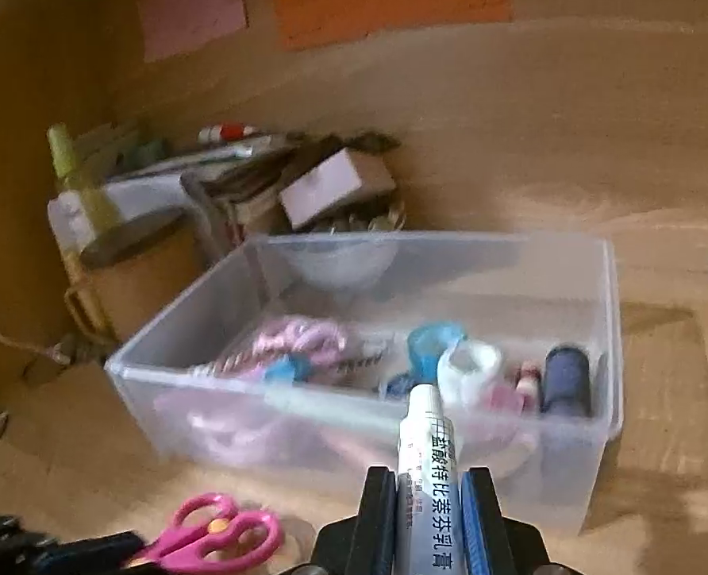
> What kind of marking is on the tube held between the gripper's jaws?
It has dark Chinese characters printed along its length.
> Estimate the camera's range to the white tube located at (430,536). Reply in plain English.
The range from the camera to the white tube located at (430,536) is 0.094 metres.
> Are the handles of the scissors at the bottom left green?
No, they're pink.
> Say the depth of the spot at pixel (405,206). Reply in plain English.
The spot at pixel (405,206) appears at a camera distance of 0.445 metres.
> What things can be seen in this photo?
There is a clear plastic bin with small items in it, a white tube in a gripper, pink scissors, a brown mug, a bowl, a small pale box and some paper notes on a wooden surface.
> In this picture, how far from the camera is the spot at pixel (679,543)? Reply in plain English.
The spot at pixel (679,543) is at a depth of 0.158 metres.
